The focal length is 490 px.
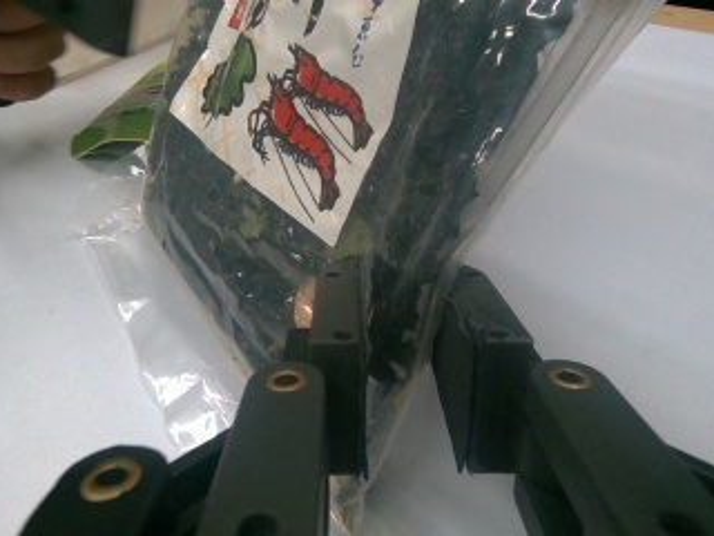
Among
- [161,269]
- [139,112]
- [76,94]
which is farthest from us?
[76,94]

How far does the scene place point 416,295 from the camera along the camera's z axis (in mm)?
93

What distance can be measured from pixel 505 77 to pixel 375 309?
0.159ft

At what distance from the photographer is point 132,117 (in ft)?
0.806

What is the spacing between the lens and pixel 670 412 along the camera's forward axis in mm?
133

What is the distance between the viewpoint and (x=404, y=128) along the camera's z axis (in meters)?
0.094

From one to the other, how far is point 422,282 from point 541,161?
0.153m

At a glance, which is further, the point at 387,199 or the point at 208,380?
the point at 208,380

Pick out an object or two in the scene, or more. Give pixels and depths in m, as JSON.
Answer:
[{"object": "shrimp label", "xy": [309, 110], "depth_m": 0.120}]

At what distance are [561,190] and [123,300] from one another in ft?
0.594

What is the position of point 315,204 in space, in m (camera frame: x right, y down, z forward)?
(-0.010, -0.015, 0.117)

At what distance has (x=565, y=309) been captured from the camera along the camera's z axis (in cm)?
16.0

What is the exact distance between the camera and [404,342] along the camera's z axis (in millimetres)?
95

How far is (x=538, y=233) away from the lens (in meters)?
0.187

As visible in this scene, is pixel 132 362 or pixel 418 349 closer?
pixel 418 349

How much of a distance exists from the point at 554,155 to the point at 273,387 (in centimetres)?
19.6

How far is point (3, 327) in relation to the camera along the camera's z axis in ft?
0.597

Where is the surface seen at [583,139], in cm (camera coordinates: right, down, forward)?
(10.6, -6.0, 22.6)
